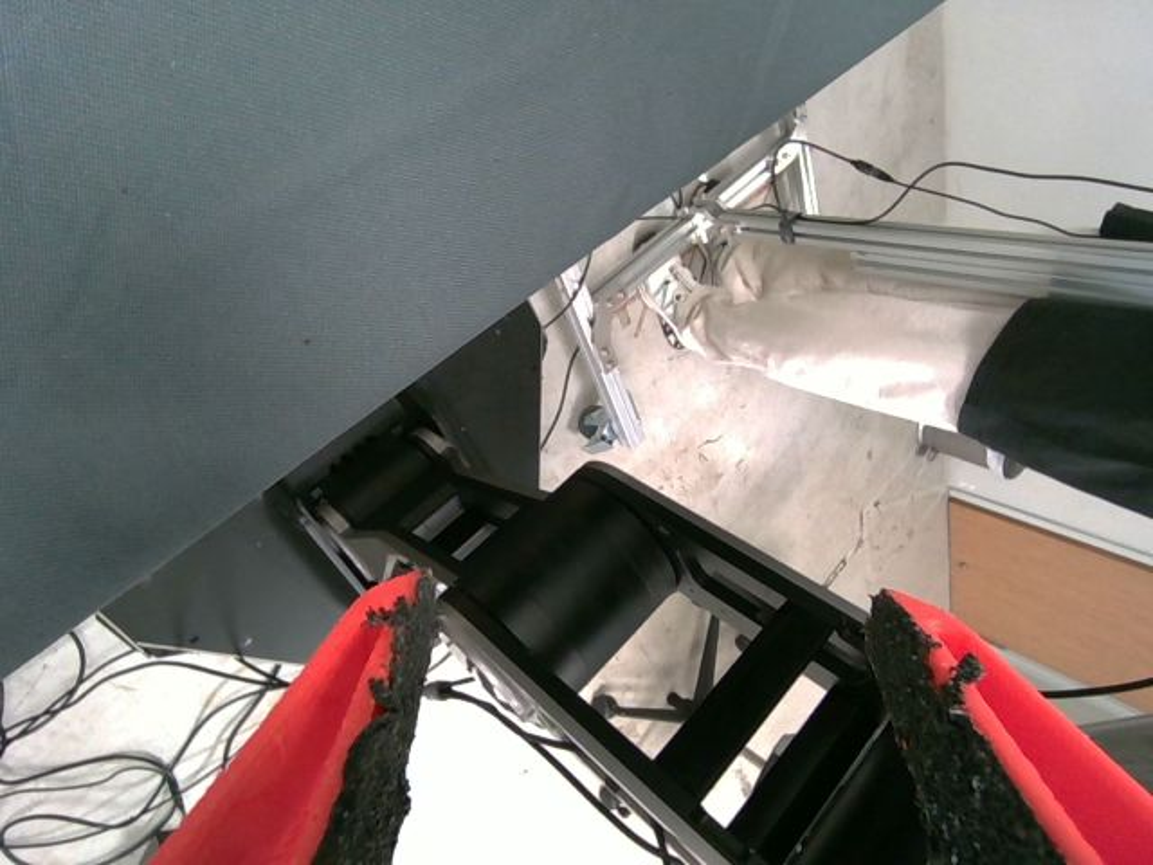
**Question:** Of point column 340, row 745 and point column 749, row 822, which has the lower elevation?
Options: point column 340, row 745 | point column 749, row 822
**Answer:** point column 749, row 822

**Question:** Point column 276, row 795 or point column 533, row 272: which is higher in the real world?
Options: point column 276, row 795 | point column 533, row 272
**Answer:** point column 276, row 795

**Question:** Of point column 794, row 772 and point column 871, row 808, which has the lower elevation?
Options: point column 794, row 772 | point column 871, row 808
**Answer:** point column 794, row 772

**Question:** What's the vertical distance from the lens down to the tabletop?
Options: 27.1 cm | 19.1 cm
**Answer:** 19.1 cm

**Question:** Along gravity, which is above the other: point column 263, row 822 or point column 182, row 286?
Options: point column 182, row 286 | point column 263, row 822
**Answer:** point column 263, row 822

